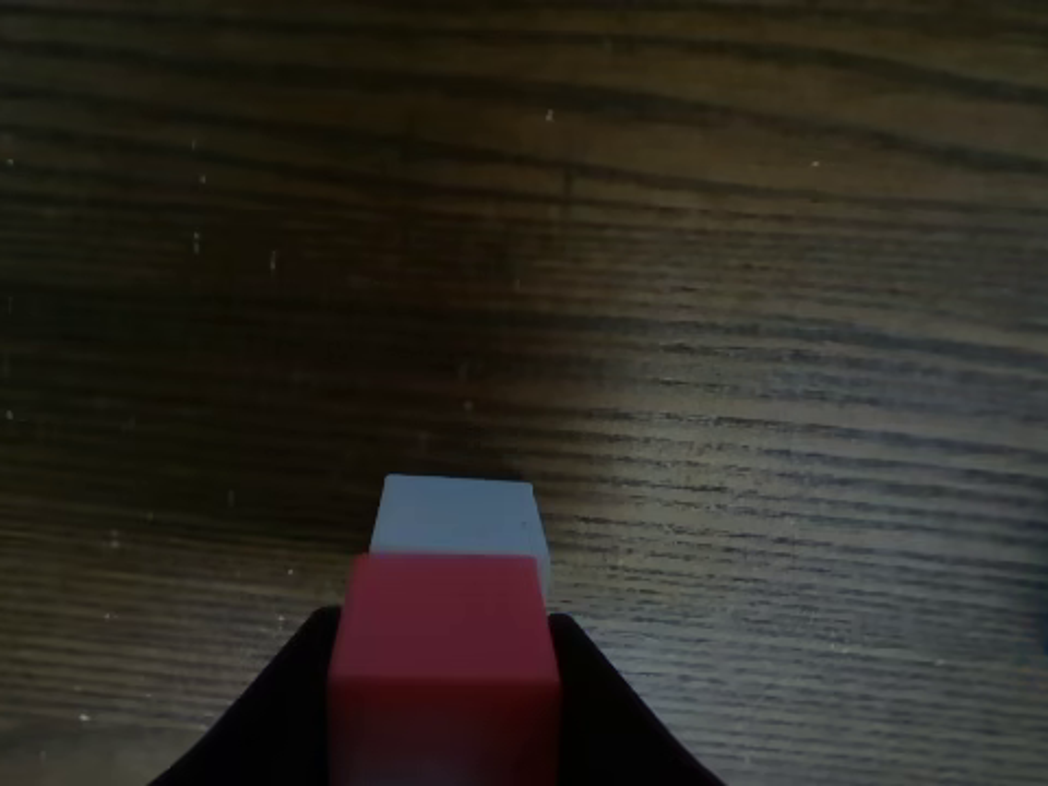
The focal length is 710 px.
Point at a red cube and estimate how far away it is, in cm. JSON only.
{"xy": [442, 669], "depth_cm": 7.7}
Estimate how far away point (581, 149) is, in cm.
11.1
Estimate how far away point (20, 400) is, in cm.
12.7
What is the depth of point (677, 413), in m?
0.122
